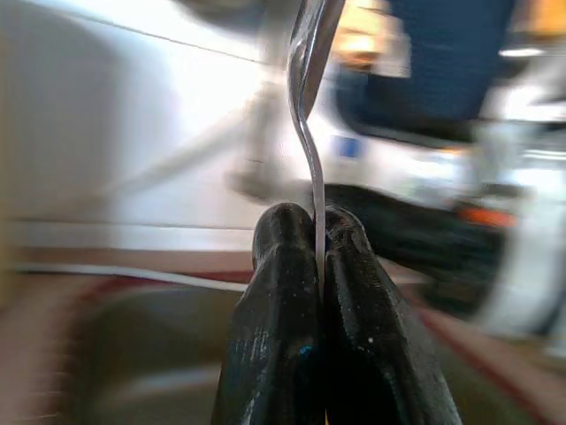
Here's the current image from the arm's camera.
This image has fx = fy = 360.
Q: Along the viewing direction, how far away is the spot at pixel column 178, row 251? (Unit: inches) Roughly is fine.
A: 20in or so.
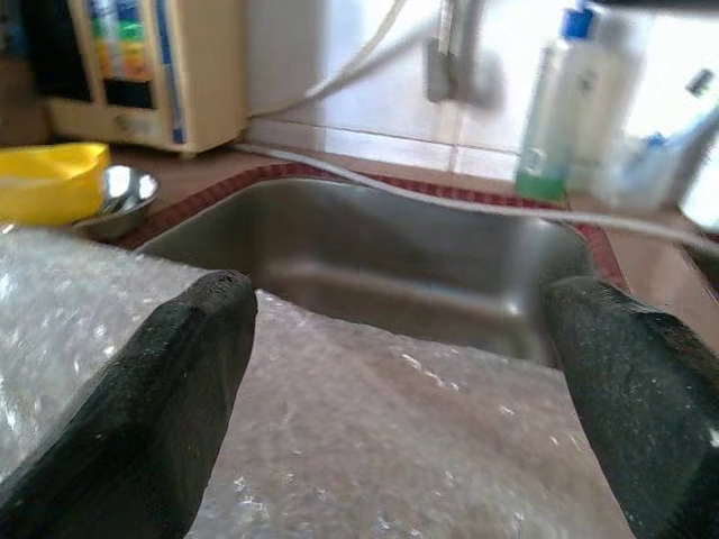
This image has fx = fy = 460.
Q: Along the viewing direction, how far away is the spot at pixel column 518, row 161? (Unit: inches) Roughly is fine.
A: 22in or so.
